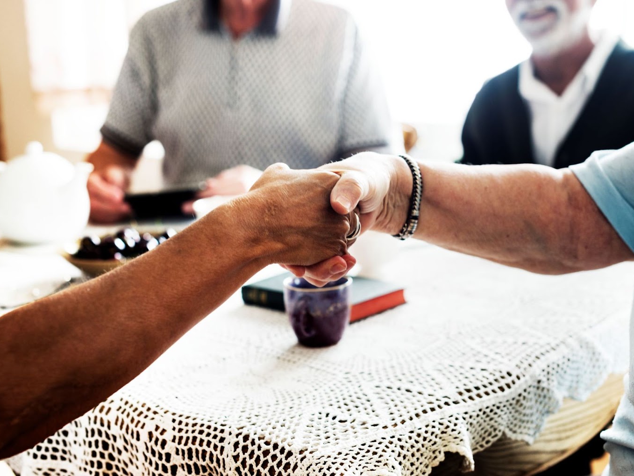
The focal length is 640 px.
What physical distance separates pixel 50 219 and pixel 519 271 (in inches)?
34.7

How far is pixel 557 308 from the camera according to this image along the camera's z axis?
93cm

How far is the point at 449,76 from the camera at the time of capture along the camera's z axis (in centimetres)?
221

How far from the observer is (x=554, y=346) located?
81 cm

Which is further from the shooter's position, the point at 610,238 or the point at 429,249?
the point at 429,249

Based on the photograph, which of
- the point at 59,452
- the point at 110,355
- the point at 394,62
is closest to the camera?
the point at 110,355

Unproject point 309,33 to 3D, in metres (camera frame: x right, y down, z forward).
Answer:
(-0.02, -0.62, 1.94)

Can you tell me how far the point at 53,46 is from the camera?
12.7ft

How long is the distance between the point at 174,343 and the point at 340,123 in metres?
1.33

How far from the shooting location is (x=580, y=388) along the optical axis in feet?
2.75

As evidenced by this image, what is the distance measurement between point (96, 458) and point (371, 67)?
4.93ft

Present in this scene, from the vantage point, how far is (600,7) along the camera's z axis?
5.29 feet

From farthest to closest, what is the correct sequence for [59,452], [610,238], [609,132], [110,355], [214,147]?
1. [214,147]
2. [609,132]
3. [610,238]
4. [59,452]
5. [110,355]

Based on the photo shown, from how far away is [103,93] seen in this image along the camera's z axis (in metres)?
3.75

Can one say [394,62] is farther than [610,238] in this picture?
Yes

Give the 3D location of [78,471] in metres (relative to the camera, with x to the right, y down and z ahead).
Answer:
(-0.26, 0.26, 0.71)

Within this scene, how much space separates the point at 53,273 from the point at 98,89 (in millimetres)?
2923

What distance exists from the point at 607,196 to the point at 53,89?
3.79 metres

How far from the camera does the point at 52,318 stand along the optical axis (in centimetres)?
58

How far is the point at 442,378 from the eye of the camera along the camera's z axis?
71cm

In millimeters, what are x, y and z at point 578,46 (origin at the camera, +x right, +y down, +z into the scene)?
(667, -487, 1617)

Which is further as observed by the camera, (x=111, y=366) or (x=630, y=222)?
(x=630, y=222)

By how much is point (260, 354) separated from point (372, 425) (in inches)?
8.5
